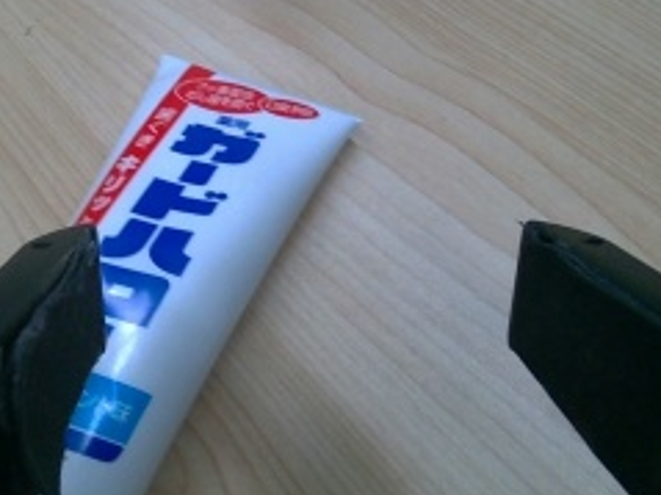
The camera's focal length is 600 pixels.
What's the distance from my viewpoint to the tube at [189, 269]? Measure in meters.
approx. 0.126 m

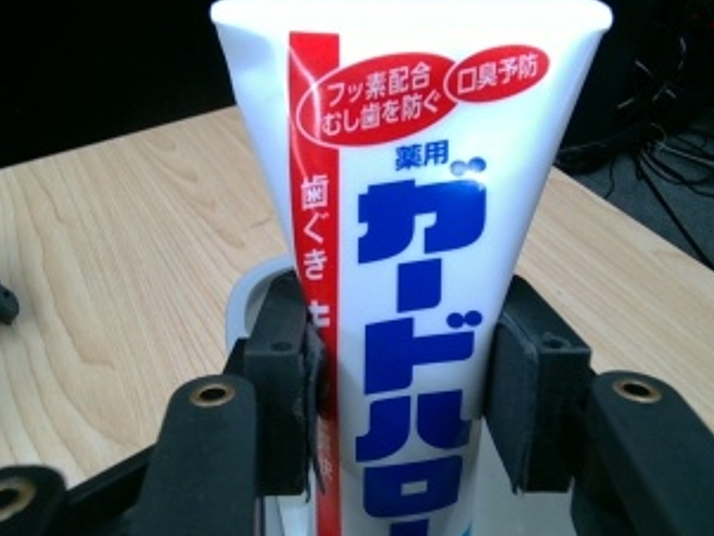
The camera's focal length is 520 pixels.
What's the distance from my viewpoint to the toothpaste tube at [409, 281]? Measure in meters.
approx. 0.077 m

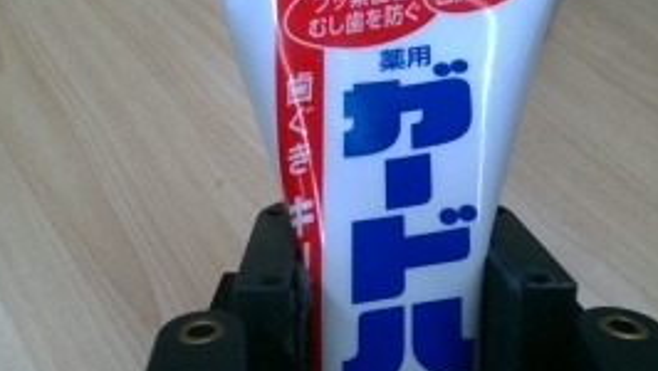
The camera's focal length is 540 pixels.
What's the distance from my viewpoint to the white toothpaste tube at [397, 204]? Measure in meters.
approx. 0.077 m

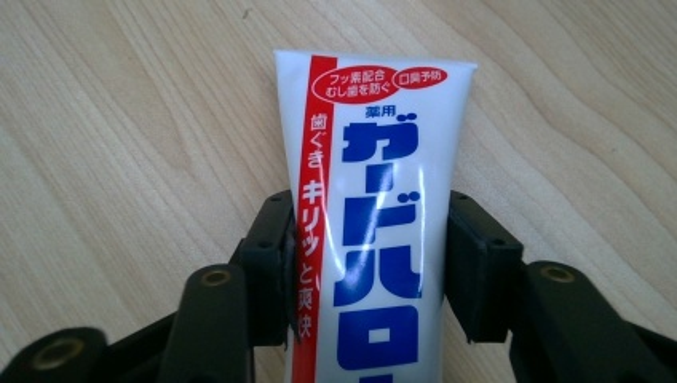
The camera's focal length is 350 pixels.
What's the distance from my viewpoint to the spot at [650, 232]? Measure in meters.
approx. 0.115 m

